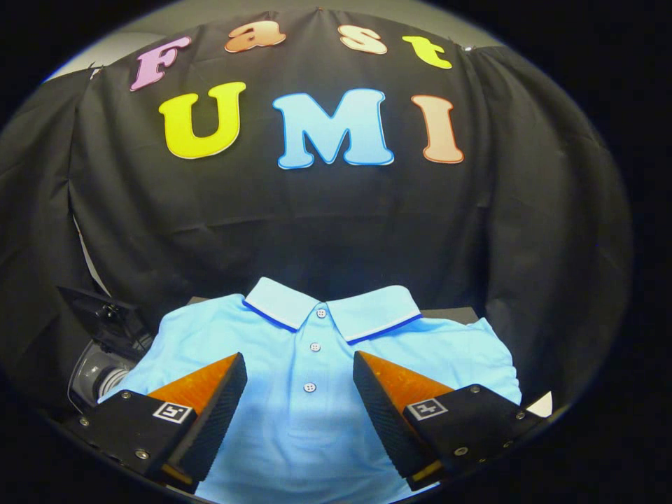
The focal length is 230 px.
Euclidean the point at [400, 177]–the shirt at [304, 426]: 715mm.
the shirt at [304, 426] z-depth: 115mm.
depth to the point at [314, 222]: 739mm.
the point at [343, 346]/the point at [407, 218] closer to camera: The point at [343, 346].
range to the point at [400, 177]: 660mm.
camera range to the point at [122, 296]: 647mm.
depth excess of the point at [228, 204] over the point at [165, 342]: 514mm.
